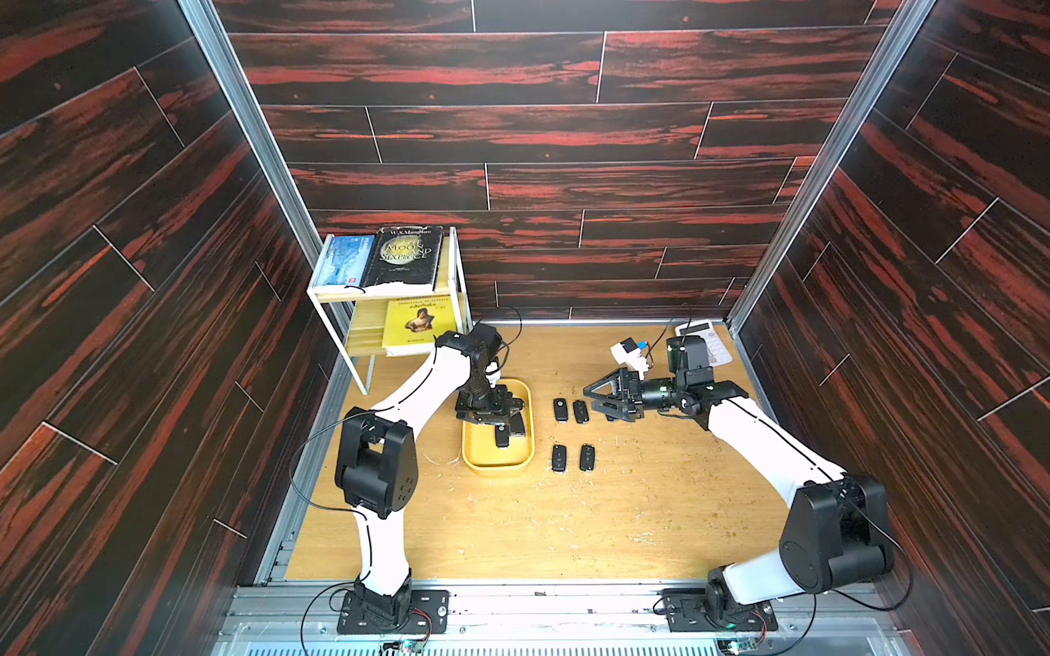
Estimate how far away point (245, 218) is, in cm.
80.2
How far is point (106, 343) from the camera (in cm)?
53.5
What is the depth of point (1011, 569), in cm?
55.5
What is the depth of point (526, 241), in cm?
102.9
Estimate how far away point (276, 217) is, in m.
0.923
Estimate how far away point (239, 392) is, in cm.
79.5
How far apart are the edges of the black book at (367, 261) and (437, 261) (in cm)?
15.1
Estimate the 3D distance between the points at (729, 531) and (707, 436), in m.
0.228
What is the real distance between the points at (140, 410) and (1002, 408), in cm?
122.5
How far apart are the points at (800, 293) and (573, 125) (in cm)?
66.7
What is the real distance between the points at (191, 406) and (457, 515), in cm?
52.6
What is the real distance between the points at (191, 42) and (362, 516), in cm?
84.6
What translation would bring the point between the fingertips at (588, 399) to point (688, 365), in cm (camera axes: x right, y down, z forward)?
15.0, -6.5, -10.8
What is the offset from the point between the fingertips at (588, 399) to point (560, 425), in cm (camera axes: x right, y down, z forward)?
-3.1, 8.7, 23.7
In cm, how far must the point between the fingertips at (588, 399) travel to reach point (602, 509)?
27.4
